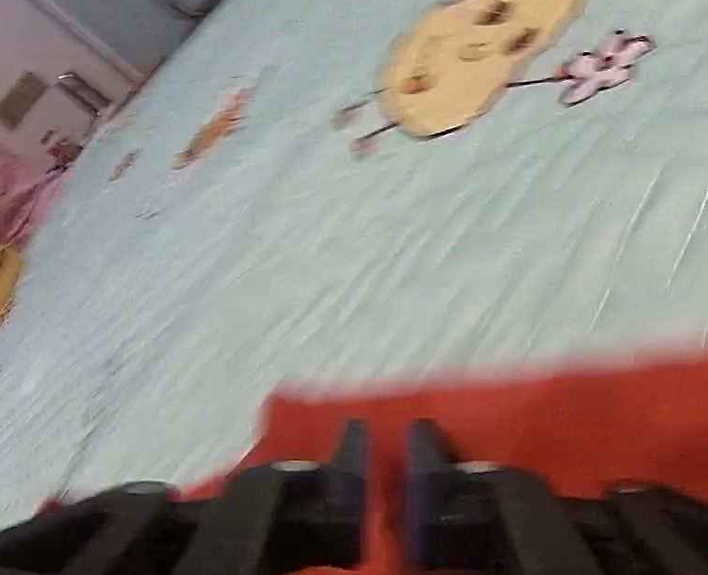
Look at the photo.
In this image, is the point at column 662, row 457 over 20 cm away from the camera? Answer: no
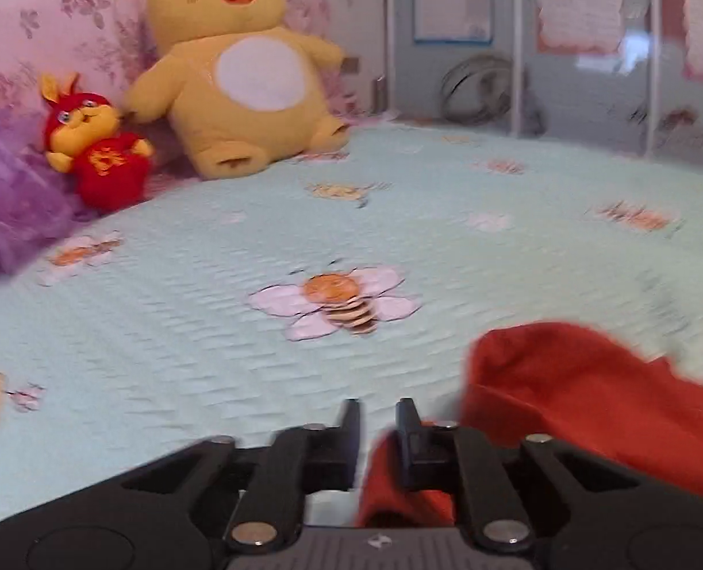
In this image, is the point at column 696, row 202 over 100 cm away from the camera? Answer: no
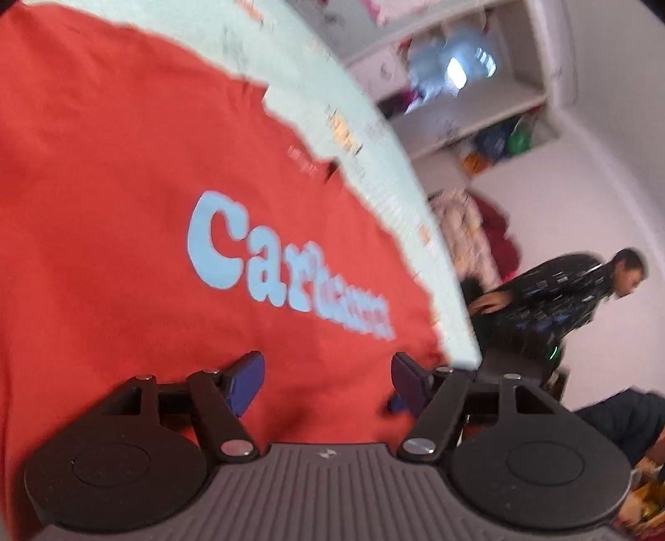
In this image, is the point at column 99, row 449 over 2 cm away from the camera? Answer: yes
